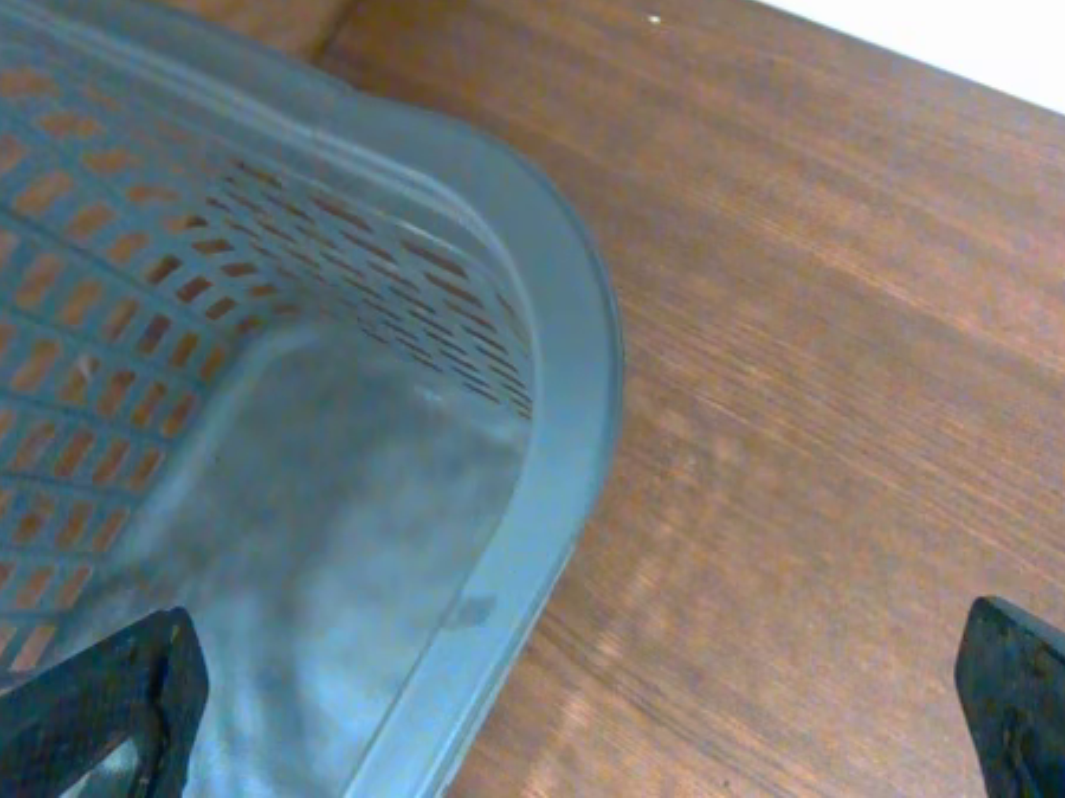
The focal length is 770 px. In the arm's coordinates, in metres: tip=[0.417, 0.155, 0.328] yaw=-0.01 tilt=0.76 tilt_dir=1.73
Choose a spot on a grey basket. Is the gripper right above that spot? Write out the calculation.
Grey basket: at (124, 197)
Going straight down, the gripper lands at: (681, 612)
Offset right in the image: about -0.229 m
Offset up in the image: about 0.170 m
Image right, in the arm's axes = (cos(yaw), sin(yaw)) = (cos(-0.01), sin(-0.01)) = (1.000, -0.010)
Image up, in the arm's axes = (-sin(yaw), cos(yaw)) = (0.010, 1.000)
Move = offset right * image right + offset up * image up = -0.229 * (1.000, -0.010) + 0.170 * (0.010, 1.000) = (-0.227, 0.172) m
New position = tip + move = (0.417, 0.155) + (-0.227, 0.172) = (0.190, 0.327) m
Distance to move = sqrt((-0.227)^2 + 0.172^2) = 0.285 m
Lined up (within 0.02 m)? 0.285 >= 0.02, so no
